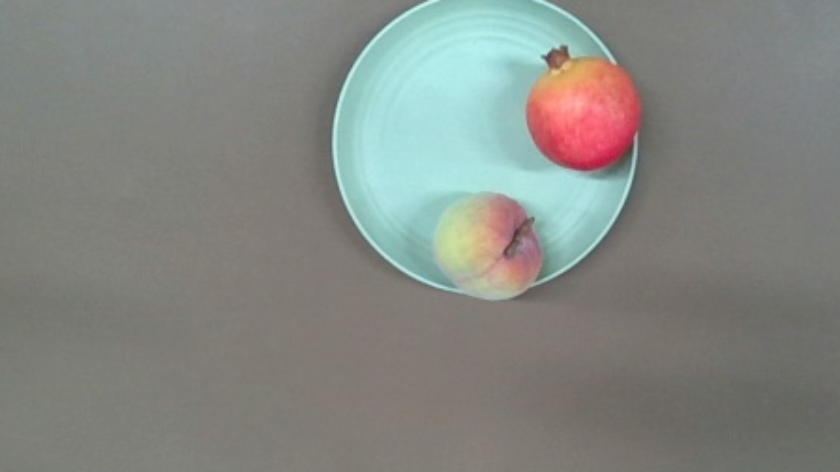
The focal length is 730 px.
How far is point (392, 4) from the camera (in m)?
0.541
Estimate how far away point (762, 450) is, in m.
0.608
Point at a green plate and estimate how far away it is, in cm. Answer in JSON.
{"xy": [430, 132], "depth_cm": 55.7}
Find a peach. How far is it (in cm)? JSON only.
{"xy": [484, 240], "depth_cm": 50.4}
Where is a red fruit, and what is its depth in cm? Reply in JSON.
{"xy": [584, 103], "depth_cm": 47.6}
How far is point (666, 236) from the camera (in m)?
0.573
